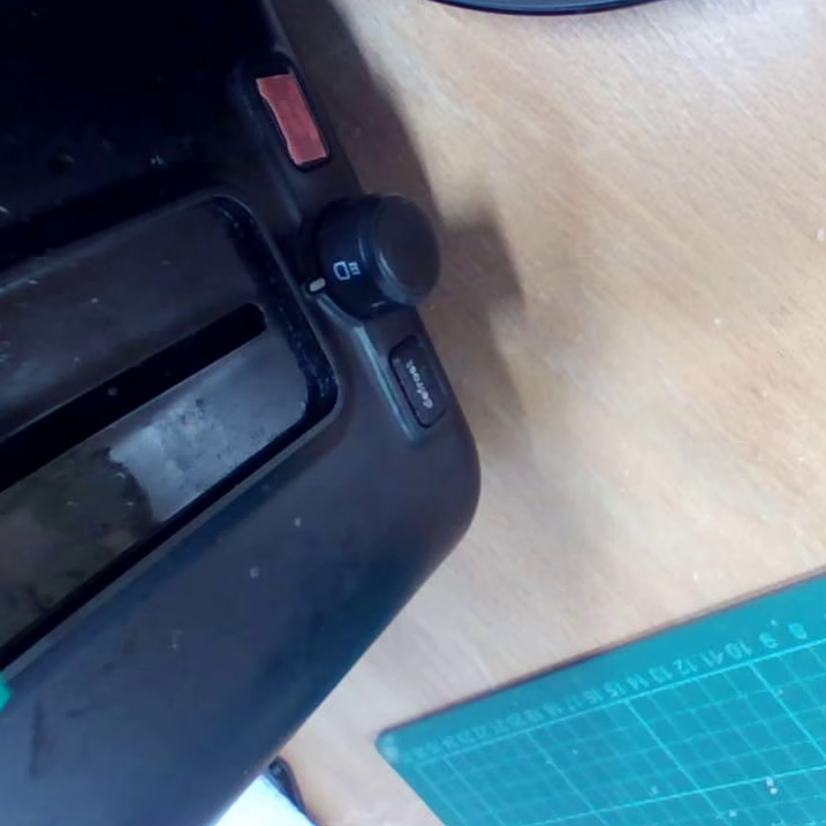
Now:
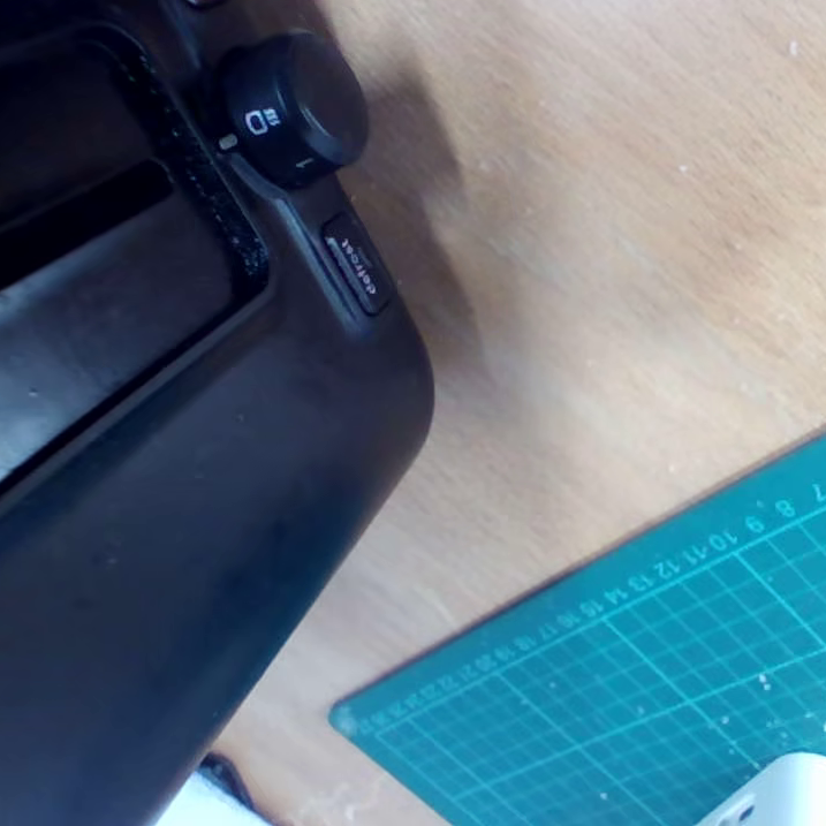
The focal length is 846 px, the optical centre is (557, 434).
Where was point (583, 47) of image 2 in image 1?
[636, 212]
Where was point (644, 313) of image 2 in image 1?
[676, 438]
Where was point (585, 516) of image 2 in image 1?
[613, 606]
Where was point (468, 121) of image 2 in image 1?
[533, 259]
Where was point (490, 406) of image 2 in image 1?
[535, 496]
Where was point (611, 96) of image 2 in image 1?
[657, 254]
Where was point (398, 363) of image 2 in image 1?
[446, 464]
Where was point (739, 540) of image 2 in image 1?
[753, 652]
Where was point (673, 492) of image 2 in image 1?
[694, 598]
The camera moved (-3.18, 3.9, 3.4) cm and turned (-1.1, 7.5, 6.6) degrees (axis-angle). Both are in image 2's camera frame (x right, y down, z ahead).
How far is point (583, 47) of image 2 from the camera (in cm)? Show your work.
Match in image 1: (636, 212)
Lens distortion: small
Without the rotation = (636, 212) rotated by (1.1, -7.5, -6.6) degrees = (498, 194)
Parallax in y = 194 - 47 = 147 px
Pixels from centre = 194 - 434 = -240 px
Depth = (focal length × move down - pixels from centre × move ahead) / parallax = (846 × 3.9 - (-240) × 3.4) / 147 = (3299.4 - (-816)) / 147 = 4115.4 / 147 = 28.0 cm
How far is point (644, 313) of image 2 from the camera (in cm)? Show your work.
Match in image 1: (676, 438)
Lens distortion: small
Without the rotation = (676, 438) rotated by (1.1, -7.5, -6.6) degrees = (563, 415)
Parallax in y = 415 - 313 = 102 px
Pixels from centre = 415 - 434 = -19 px
Depth = (focal length × move down - pixels from centre × move ahead) / parallax = (846 × 3.9 - (-19) × 3.4) / 102 = (3299.4 - (-64.6)) / 102 = 3364 / 102 = 33.0 cm
